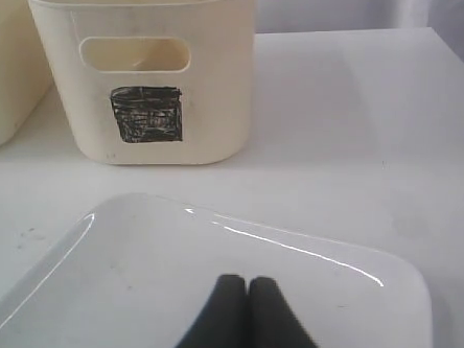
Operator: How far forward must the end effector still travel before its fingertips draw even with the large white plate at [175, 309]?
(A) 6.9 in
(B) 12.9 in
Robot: A
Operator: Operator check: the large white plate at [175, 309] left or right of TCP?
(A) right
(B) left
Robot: B
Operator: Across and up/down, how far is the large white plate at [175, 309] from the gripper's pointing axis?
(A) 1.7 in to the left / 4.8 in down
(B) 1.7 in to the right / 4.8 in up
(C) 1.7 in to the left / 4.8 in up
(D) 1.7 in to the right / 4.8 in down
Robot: A
